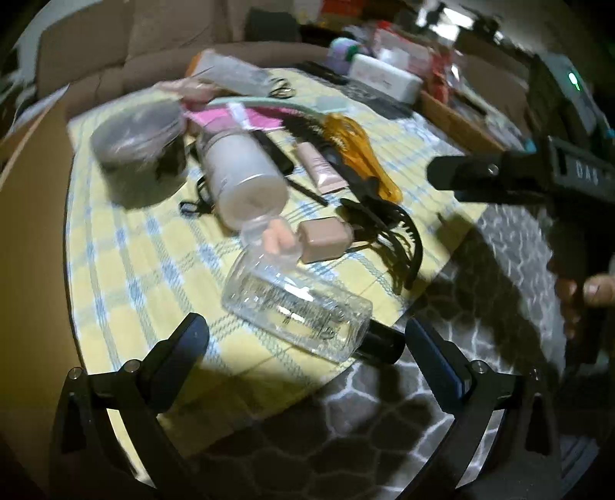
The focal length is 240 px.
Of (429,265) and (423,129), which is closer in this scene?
(429,265)

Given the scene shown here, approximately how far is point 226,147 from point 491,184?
0.162 meters

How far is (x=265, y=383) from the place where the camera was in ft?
0.353

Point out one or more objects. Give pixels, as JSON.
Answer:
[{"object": "clear bottle", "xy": [296, 307]}]

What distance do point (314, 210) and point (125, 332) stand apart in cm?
16.5

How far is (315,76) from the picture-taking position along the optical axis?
0.504 metres

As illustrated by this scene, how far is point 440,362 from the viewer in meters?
0.071

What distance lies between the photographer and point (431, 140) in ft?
1.225

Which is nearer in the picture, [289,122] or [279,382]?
[279,382]

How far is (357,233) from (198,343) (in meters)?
0.124

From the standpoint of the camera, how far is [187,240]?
149 mm

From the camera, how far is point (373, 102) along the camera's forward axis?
1.432ft

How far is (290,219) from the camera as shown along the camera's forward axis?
182 mm

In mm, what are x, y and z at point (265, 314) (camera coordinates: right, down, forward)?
(-21, 34, 119)

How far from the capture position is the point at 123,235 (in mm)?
139

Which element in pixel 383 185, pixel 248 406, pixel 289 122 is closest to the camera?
pixel 248 406

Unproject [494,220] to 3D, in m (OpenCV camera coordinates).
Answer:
(0.272, -0.041, 0.260)

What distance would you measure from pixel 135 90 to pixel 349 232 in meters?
0.981
